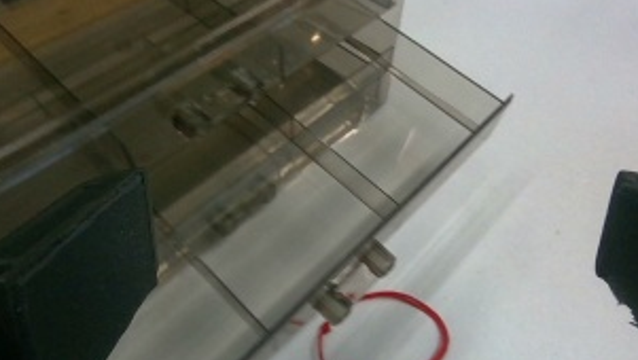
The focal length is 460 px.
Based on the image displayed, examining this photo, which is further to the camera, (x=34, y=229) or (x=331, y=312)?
(x=331, y=312)

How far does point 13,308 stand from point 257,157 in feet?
0.522

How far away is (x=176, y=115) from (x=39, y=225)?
9.7cm

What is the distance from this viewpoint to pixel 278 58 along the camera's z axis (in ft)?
0.609

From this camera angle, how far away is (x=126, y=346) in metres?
0.202

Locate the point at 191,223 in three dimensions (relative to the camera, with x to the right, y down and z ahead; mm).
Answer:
(-56, 19, 205)

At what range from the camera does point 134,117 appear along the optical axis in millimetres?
149

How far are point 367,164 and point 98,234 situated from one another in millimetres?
200

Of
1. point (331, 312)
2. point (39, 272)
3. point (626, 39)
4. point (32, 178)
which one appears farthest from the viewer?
point (626, 39)

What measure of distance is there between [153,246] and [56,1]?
0.601 feet

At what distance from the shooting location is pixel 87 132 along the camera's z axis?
138 millimetres

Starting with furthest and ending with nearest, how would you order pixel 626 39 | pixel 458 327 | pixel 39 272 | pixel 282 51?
pixel 626 39 > pixel 458 327 > pixel 282 51 > pixel 39 272

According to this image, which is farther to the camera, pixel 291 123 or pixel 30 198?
pixel 291 123

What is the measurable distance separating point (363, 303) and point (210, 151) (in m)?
0.098

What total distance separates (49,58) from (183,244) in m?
0.098

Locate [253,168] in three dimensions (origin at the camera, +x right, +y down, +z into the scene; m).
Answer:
(-0.030, -0.006, 0.215)

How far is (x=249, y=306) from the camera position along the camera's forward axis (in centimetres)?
21.3

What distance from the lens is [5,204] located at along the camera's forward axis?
0.132 m

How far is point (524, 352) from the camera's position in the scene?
0.203 m

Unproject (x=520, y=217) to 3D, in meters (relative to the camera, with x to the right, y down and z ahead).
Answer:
(0.108, 0.020, 0.242)

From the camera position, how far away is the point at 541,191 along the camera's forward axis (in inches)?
9.91

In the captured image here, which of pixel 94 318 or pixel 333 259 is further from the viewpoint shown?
pixel 333 259

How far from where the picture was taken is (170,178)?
0.178m
